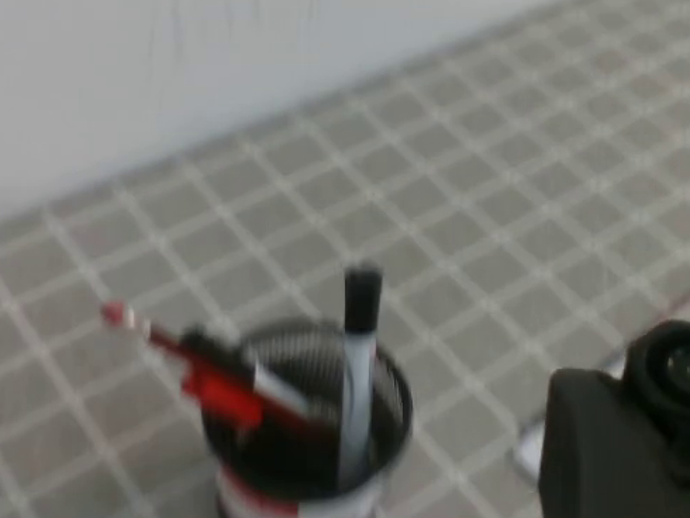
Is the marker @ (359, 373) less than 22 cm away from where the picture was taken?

no

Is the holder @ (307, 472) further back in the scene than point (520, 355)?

no

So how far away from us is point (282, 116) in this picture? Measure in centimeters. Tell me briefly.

The depth of point (282, 116) is 60.8 cm.

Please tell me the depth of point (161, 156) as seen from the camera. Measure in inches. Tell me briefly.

Along the camera's viewing axis, point (161, 156) is 22.7 in out.

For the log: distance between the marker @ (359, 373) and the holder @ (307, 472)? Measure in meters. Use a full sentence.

In the real scene, the marker @ (359, 373) and the holder @ (307, 472) are separated by 0.051 m, point to point.

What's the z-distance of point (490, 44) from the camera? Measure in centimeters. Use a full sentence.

From the viewpoint of this photo, point (490, 44) is 67.7 cm away.

